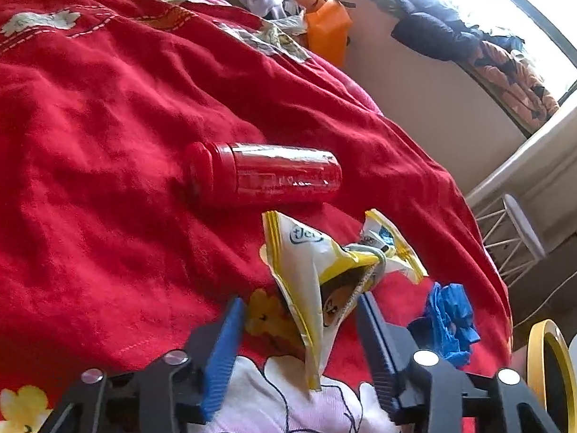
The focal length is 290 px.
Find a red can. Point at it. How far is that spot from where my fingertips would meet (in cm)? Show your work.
Where the fingertips would meet: pixel (296, 310), depth ≈ 13.1 cm
Red can: pixel (224, 175), depth ≈ 13.0 cm
Forward = object depth - fingertip depth = 13.0 - 13.1 = -0.1 cm
Right of the fingertips ≈ -3.3 cm
Down from the fingertips ≈ -6.2 cm
Distance = √(forward² + right² + down²) = √((-0.1)² + (-3.3)² + (-6.2)²) = 7.0 cm
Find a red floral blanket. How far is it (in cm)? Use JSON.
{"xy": [66, 254], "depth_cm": 8.4}
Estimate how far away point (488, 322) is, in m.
0.22
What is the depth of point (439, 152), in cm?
134.0
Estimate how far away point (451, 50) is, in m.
1.01
